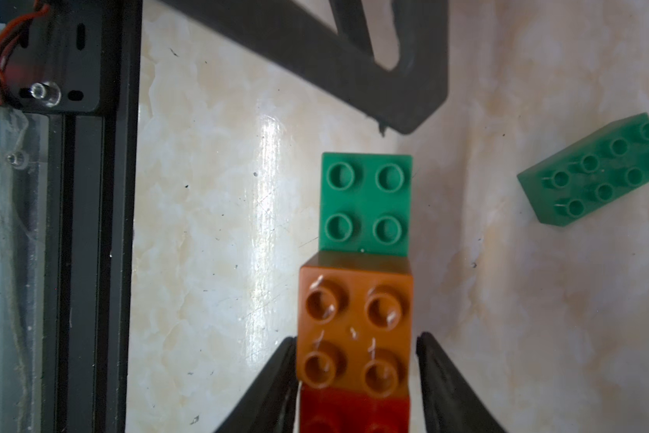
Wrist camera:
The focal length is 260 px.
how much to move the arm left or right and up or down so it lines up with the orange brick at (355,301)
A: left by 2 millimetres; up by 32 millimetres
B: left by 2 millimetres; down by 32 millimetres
A: left by 2 millimetres; up by 32 millimetres
